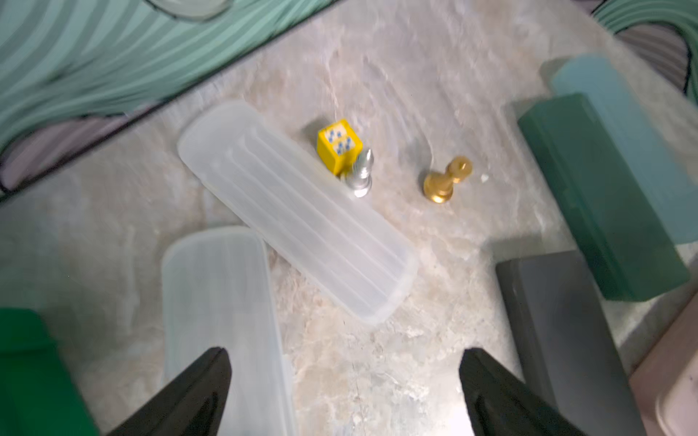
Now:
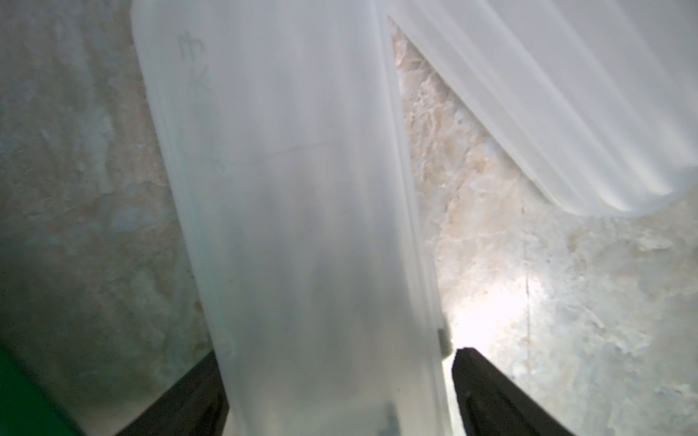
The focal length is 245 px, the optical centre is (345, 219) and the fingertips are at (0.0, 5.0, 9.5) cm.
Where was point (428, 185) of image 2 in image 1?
[295, 314]
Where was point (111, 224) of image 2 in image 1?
[127, 352]
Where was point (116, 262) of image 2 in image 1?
[125, 375]
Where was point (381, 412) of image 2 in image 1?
out of view
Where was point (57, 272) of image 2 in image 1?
[90, 385]
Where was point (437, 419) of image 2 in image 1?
out of view
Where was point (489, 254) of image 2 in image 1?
[330, 348]
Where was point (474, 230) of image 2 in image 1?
[321, 336]
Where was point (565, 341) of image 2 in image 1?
[380, 396]
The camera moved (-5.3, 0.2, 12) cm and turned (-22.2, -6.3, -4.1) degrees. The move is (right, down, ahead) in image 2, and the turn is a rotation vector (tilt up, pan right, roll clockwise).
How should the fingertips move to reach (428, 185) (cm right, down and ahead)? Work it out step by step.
In image 1: (295, 314)
Lens distortion: small
Corrected for the turn = (295, 314) rotated by (22.2, 6.3, 4.1) degrees = (322, 211)
Parallax in x = 322 − 428 = -106 px
Pixels from centre = 322 − 345 = -23 px
Depth = (focal length × move right − pixels from centre × move ahead) ÷ parallax = (245 × (-5.3) − (-23) × 12) ÷ (-106) = (-1298.5 − (-276)) ÷ (-106) = -1022.5 ÷ (-106) = 9.6 cm
Right of the camera = (x − centre x) × depth ÷ focal length = (428 − 345) × 9.6 ÷ 245 = 3.3 cm
Down from the camera = (y − centre y) × depth ÷ focal length = (185 − 219) × 9.6 ÷ 245 = -1.3 cm
Offset = (right, down, depth) − fingertips = (3.3, -1.3, 9.6) − (0.0, 5.0, 9.5) = (3.3, -6.3, 0.1) cm
Is that point where the fingertips would close? no
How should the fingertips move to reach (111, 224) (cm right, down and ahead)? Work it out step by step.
In image 1: (127, 352)
Lens distortion: small, but non-square pixels can throw off triangulation
Estimated depth ≈ 8.9 cm
Right of the camera = (x − centre x) × depth ÷ focal length = (111 − 345) × 8.9 ÷ 245 = -8.5 cm
Down from the camera = (y − centre y) × depth ÷ focal length = (224 − 219) × 8.9 ÷ 245 = 0.2 cm
Offset = (right, down, depth) − fingertips = (-8.5, 0.2, 8.9) − (0.0, 5.0, 9.5) = (-8.5, -4.8, -0.6) cm
Is that point where the fingertips would close? no
